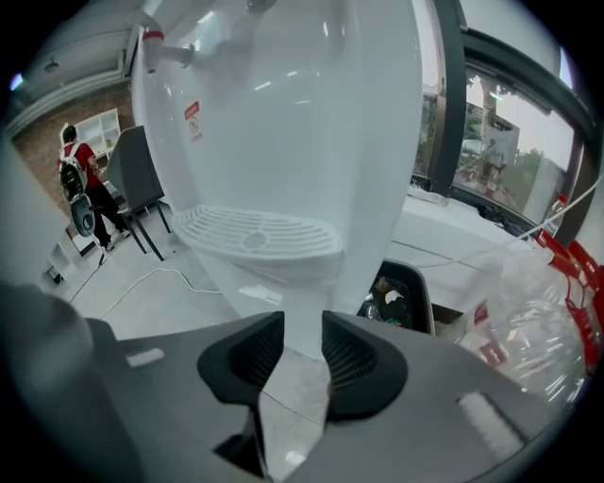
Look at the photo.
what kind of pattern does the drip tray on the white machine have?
rows of slots
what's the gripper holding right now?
nothing
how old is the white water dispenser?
i can't tell its age from the photo.
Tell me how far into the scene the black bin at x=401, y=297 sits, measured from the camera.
0.349 meters.
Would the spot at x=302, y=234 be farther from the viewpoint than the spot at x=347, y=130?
Yes.
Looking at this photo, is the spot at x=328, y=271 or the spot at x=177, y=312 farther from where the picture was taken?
The spot at x=177, y=312.
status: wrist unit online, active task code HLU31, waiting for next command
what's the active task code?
the active task code is HLU31.
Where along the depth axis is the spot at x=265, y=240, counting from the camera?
0.109 meters.
